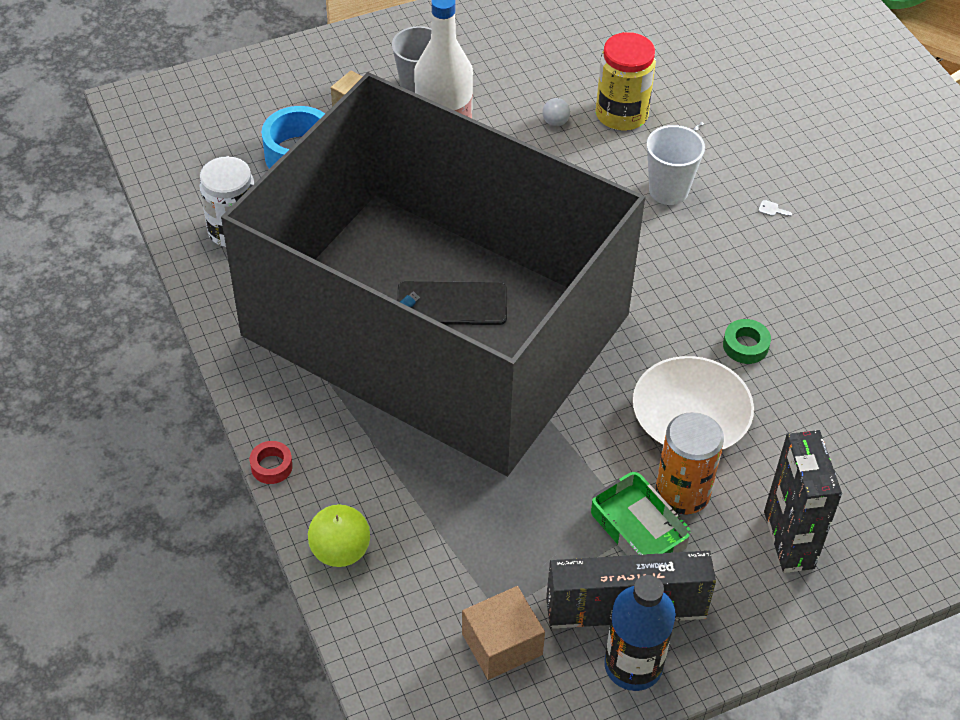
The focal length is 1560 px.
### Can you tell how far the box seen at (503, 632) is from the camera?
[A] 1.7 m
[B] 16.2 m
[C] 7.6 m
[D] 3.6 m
[A]

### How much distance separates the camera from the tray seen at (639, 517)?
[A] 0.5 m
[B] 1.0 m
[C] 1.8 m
[C]

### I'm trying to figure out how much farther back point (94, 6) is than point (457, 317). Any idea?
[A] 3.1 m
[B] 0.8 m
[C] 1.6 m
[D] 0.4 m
[C]

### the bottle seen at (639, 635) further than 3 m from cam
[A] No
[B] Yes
[A]

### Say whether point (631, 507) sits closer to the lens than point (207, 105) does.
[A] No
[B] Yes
[B]

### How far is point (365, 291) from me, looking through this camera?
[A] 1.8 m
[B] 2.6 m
[A]

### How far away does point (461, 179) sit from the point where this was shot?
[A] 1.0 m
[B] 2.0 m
[B]

